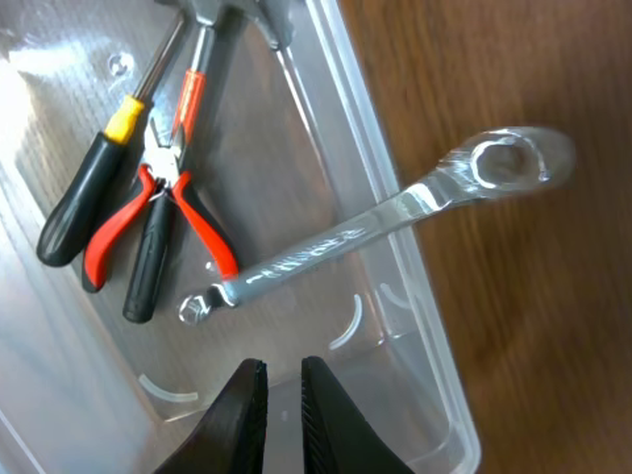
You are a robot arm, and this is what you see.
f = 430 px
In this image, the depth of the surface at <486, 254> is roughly twenty-seven centimetres.
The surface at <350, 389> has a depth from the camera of twenty-eight centimetres.
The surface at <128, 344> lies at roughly twenty-five centimetres from the camera.
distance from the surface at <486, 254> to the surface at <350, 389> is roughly twelve centimetres
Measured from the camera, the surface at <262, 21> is twenty-one centimetres away.
